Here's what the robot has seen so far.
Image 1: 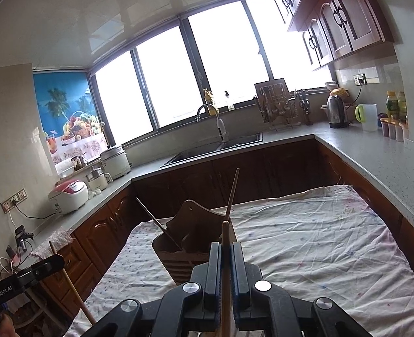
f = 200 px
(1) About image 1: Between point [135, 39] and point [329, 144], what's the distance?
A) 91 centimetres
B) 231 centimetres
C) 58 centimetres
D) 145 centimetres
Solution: B
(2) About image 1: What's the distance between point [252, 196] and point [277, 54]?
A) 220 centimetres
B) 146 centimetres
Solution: B
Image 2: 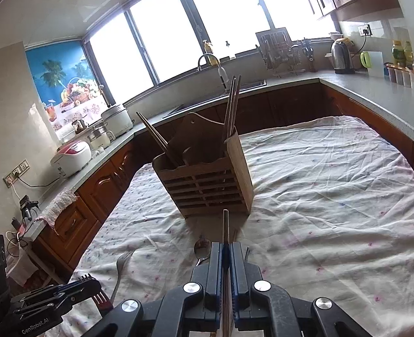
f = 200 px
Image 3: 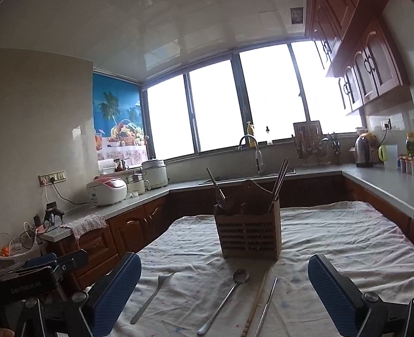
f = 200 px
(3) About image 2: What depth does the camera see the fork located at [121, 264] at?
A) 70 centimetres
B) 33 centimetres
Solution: B
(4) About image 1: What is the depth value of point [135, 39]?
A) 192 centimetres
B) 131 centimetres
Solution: A
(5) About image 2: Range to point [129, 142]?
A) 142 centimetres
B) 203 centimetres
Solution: A
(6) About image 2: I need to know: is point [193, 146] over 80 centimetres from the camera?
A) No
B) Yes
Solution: A
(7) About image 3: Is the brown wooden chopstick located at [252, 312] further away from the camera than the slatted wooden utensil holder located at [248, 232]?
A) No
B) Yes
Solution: A
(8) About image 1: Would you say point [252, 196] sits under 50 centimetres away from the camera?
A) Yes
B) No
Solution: B
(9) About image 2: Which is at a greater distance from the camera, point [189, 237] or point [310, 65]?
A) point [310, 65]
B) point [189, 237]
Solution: A
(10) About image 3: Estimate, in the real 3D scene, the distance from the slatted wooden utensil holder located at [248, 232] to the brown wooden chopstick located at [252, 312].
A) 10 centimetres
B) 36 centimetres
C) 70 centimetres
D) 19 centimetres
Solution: D
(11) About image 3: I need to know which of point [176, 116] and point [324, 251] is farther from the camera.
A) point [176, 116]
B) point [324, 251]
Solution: A
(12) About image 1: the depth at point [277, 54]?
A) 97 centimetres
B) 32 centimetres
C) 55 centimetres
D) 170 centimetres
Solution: D
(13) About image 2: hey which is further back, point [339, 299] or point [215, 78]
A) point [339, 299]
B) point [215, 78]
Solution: B
